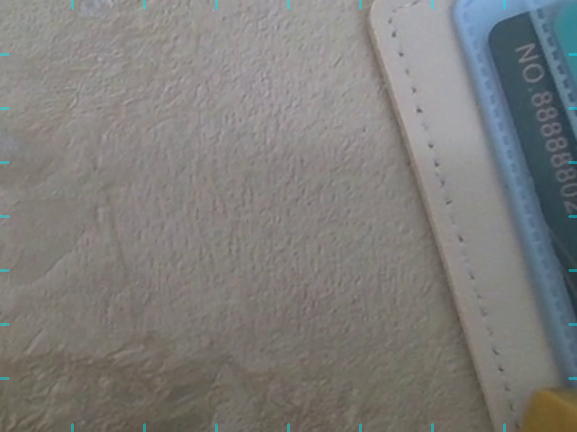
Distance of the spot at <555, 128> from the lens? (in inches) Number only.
4.0
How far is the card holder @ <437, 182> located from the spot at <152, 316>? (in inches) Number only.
2.0
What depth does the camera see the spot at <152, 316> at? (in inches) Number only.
3.9
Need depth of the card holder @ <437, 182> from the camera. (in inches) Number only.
4.0
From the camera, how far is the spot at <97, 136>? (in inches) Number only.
3.9
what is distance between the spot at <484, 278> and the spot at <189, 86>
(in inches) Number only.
2.2
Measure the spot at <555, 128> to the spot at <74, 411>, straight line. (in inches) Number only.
3.4
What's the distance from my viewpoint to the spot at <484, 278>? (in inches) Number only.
4.1
